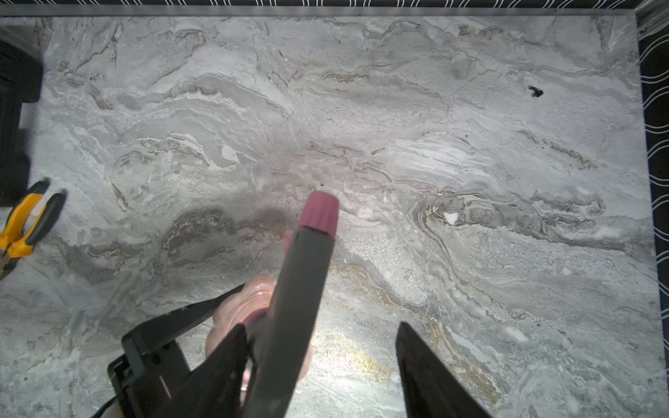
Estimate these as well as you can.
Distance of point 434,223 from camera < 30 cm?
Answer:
no
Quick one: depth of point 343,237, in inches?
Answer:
about 14.2 in
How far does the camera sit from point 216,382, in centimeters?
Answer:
about 7.0 cm
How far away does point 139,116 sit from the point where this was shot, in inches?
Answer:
about 15.3 in
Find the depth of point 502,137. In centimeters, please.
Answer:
about 36.7 cm
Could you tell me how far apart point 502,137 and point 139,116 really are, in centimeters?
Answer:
about 58.8 cm
